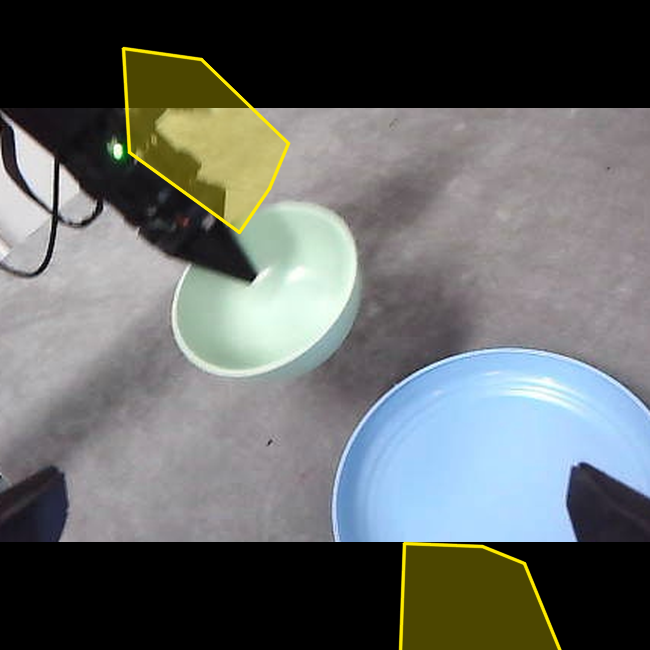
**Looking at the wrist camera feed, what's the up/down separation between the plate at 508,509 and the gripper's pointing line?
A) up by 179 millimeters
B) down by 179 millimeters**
B

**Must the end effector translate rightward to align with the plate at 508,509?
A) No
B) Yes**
B

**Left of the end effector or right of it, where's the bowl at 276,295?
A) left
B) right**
A

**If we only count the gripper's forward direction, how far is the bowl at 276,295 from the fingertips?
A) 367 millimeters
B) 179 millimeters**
A

